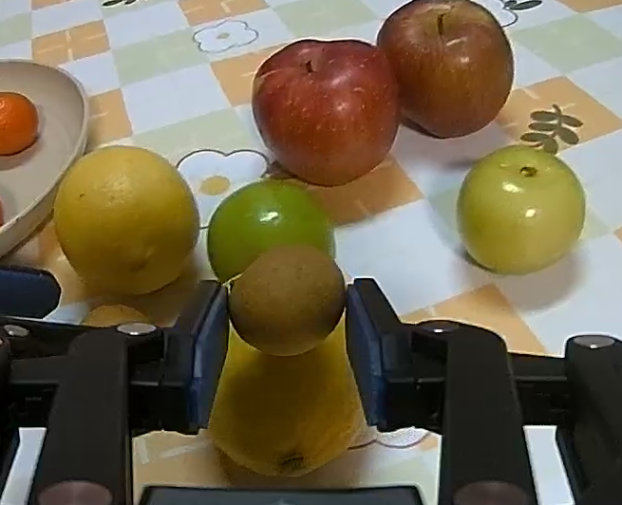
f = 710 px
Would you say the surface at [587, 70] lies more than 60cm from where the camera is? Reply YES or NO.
NO
